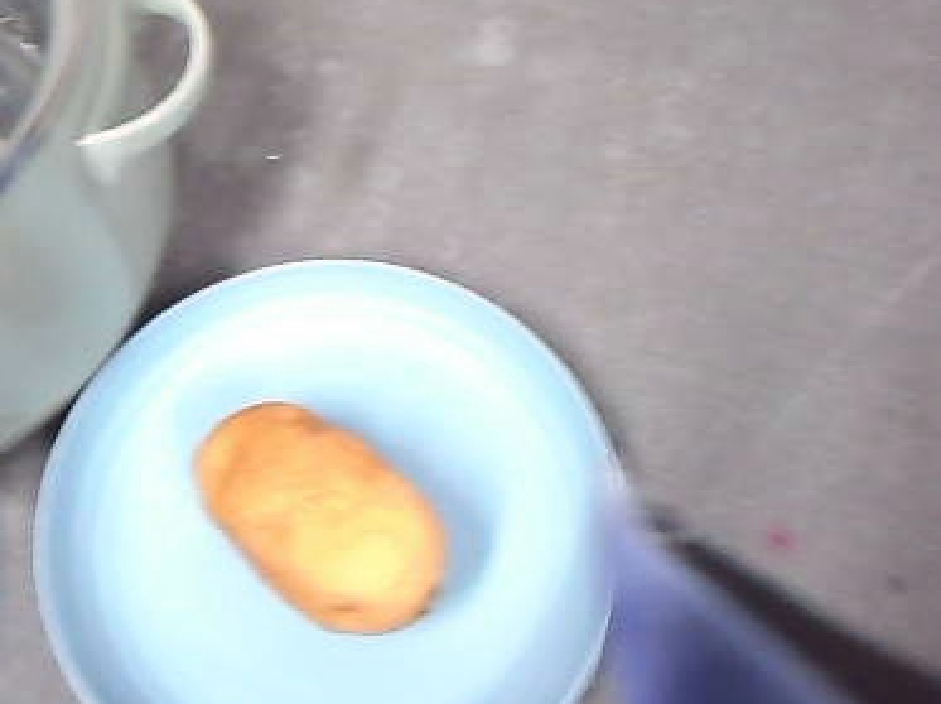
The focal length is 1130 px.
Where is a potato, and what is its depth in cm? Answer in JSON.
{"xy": [336, 528], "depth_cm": 35.1}
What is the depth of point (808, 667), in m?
0.092
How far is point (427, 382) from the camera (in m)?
0.427
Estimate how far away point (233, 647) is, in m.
0.389
